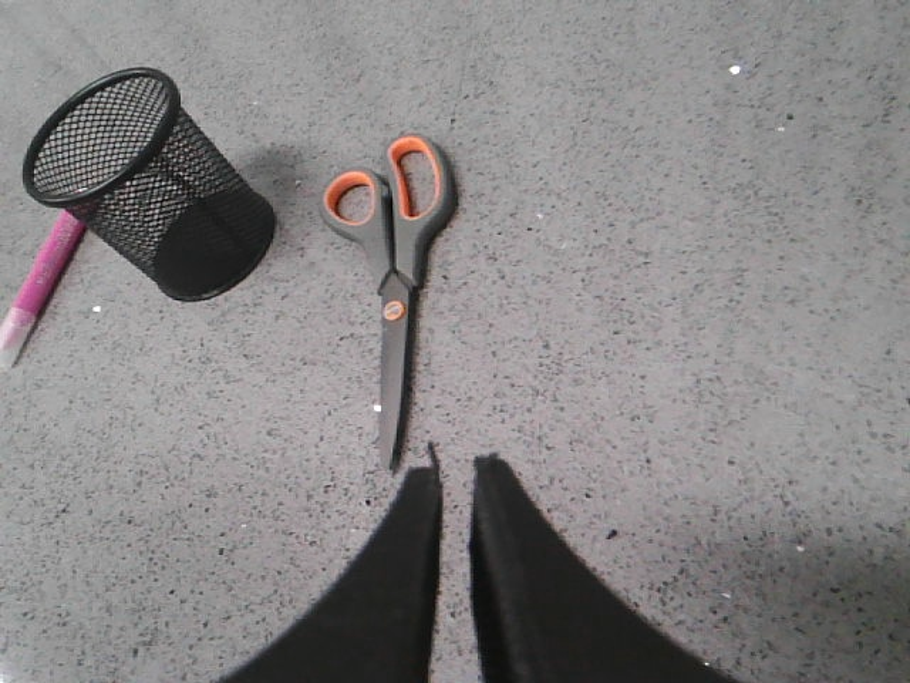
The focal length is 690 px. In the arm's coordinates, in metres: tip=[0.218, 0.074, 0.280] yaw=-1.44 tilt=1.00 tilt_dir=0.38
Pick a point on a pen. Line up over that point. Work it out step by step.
Pen: at (59, 248)
Going straight down, the gripper lands at: (631, 658)
Offset right in the image ≈ -0.325 m
Offset up in the image ≈ 0.268 m
Image right, in the arm's axes = (cos(yaw), sin(yaw)) = (cos(-1.44), sin(-1.44)) = (0.130, -0.991)
Image up, in the arm's axes = (-sin(yaw), cos(yaw)) = (0.991, 0.130)
Move = offset right × image right + offset up × image up = -0.325 × (0.130, -0.991) + 0.268 × (0.991, 0.130) = (0.223, 0.357) m
Target = tip + move = (0.218, 0.074) + (0.223, 0.357) = (0.441, 0.431) m
Length of the move = √(0.223² + 0.357²) = 0.421 m
Lined up already (within 0.02 m)? 0.421 ≥ 0.02, so no
